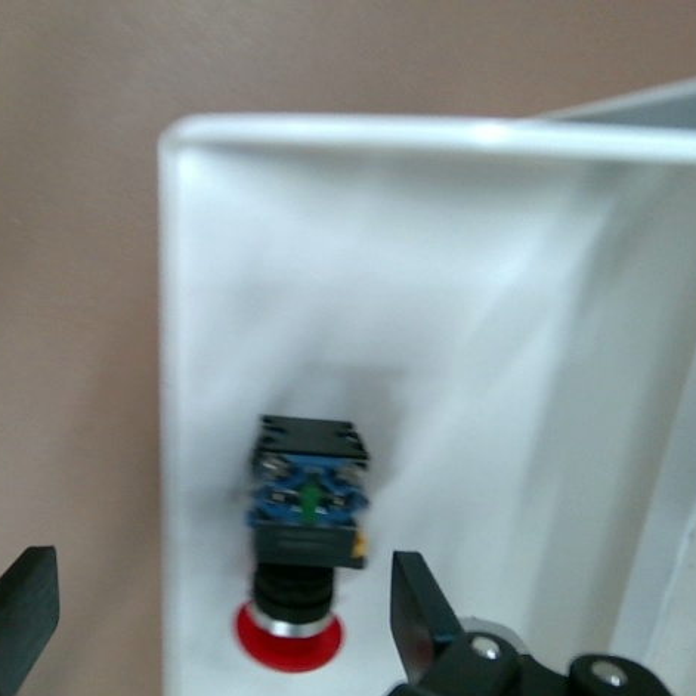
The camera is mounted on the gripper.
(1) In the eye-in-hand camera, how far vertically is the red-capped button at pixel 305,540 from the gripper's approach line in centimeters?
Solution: up: 0.4cm
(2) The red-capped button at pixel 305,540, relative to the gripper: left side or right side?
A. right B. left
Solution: A
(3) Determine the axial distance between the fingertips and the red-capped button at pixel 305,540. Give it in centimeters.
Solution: 0.9cm
